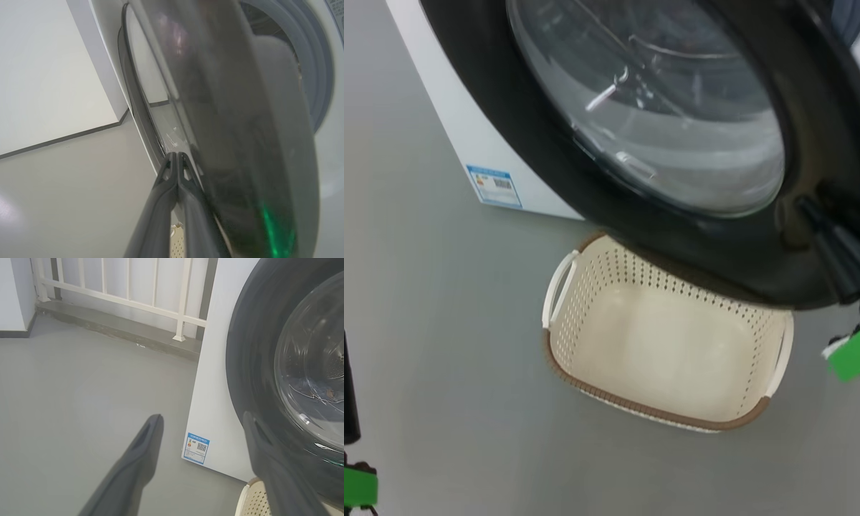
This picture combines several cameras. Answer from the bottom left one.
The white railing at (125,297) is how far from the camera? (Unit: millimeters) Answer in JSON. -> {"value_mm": 1228}
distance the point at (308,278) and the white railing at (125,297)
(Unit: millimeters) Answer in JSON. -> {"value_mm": 1108}
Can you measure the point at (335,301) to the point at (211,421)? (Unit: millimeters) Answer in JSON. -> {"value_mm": 368}
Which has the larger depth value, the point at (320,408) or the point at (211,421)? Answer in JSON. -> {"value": "point at (211,421)"}
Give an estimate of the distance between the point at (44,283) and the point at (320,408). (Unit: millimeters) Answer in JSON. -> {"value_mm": 1669}
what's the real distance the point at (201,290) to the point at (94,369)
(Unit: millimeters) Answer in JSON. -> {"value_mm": 653}
